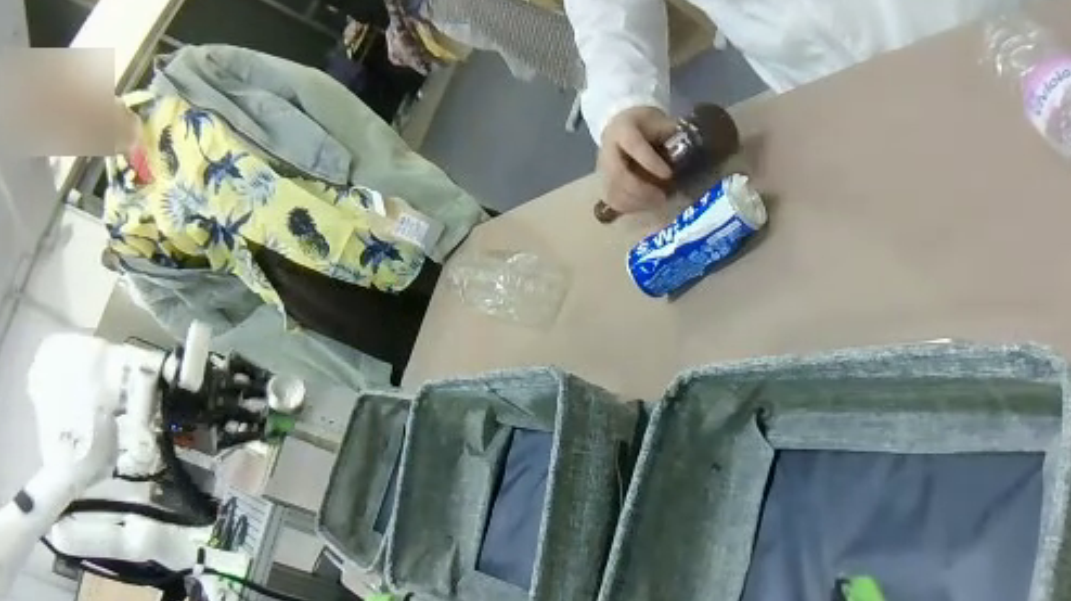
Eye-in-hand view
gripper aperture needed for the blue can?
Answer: Around 5.3 cm across.
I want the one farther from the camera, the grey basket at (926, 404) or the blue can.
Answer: the blue can
